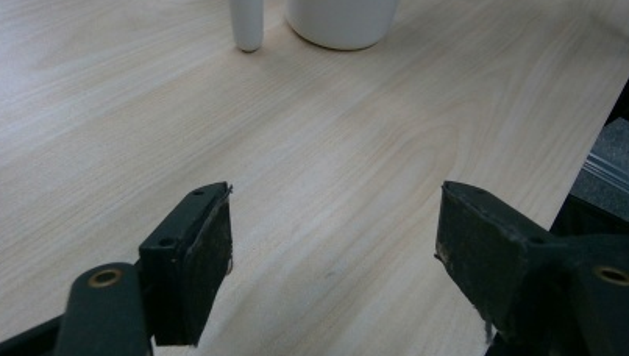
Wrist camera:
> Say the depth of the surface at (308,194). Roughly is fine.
Approximately 15cm.
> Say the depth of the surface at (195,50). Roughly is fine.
Approximately 20cm.
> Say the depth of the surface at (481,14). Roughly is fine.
Approximately 26cm.
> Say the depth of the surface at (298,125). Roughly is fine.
Approximately 17cm.
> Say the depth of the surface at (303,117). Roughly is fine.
Approximately 18cm.
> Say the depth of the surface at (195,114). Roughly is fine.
Approximately 17cm.
